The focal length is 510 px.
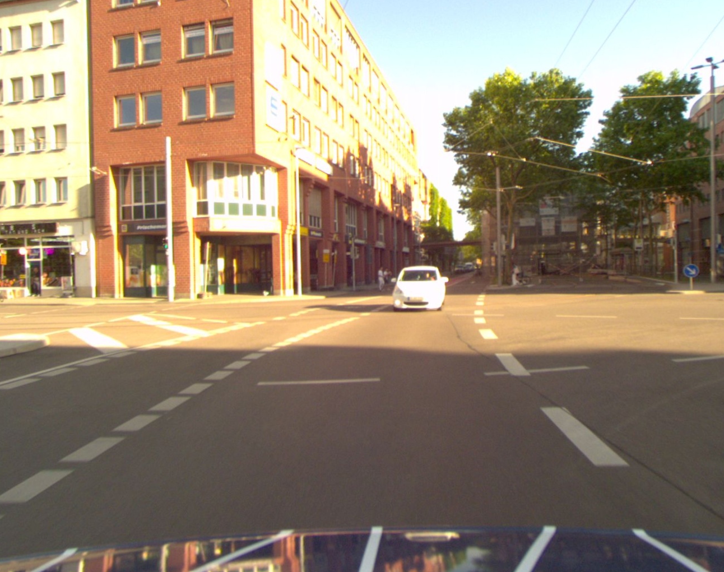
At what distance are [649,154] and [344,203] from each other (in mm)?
26096

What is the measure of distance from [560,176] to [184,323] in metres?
28.6

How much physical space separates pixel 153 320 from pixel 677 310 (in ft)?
77.5

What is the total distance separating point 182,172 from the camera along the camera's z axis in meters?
26.8

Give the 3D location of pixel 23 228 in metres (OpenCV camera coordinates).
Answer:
(-19.37, -3.34, 29.70)

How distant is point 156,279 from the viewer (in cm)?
2924

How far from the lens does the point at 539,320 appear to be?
22985mm

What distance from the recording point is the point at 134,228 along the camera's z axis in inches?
1114

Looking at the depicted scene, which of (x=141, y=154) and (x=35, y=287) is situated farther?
(x=35, y=287)

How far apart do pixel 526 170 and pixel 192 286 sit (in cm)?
2334

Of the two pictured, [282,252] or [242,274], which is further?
[242,274]

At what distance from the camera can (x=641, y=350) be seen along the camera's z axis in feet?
42.5

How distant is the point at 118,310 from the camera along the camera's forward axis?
77.6ft

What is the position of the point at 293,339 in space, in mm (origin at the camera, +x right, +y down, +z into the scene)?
(-1554, 1197, 11695)

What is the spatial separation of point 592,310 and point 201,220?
22.0 metres

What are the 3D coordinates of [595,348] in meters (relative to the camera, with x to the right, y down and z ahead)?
(6.37, 1.68, 13.83)

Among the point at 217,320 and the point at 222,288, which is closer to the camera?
the point at 217,320

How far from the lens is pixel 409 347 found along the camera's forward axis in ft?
52.7

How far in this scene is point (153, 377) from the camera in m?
7.93

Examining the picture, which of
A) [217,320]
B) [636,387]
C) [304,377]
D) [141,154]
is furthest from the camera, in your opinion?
[141,154]

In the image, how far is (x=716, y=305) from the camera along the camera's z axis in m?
26.2

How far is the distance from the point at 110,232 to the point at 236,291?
784 centimetres

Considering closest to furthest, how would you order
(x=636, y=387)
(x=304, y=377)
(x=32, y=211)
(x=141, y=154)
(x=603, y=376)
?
(x=304, y=377) < (x=636, y=387) < (x=603, y=376) < (x=141, y=154) < (x=32, y=211)
